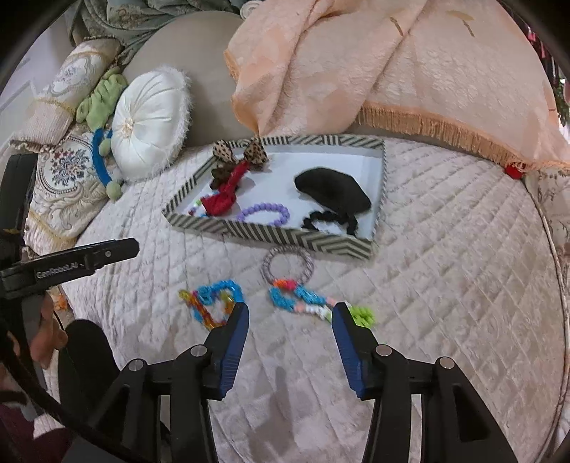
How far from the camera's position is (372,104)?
1.093ft

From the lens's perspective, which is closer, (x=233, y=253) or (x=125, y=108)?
(x=233, y=253)

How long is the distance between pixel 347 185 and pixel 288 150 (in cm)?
20.3

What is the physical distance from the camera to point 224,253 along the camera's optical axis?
0.284 metres

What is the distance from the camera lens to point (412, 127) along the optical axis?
33.3 centimetres

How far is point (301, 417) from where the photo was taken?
14.6cm

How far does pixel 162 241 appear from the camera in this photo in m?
0.337

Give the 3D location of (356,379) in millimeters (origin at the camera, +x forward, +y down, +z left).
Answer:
(71, 48, -26)

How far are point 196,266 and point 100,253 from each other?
0.155 m

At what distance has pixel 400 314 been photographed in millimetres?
184

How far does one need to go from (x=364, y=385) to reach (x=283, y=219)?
0.785 feet

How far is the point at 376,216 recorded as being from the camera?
247 millimetres

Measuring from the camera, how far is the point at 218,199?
1.077 ft

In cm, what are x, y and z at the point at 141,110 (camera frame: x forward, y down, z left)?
(43.1, -41.0, 41.6)

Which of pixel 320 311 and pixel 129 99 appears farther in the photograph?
pixel 129 99

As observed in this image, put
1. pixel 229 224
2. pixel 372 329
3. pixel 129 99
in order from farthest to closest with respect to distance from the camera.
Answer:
1. pixel 129 99
2. pixel 229 224
3. pixel 372 329

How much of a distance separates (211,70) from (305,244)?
577mm

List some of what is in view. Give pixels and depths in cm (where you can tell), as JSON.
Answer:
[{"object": "round white cushion", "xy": [150, 121], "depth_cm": 44.0}, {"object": "purple bead bracelet", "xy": [265, 206]}, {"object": "grey bead ring", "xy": [311, 265]}, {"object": "black pouch", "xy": [331, 189], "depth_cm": 26.3}, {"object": "blue-orange chain", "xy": [214, 296]}, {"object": "black scrunchie", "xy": [314, 217], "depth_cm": 26.9}]
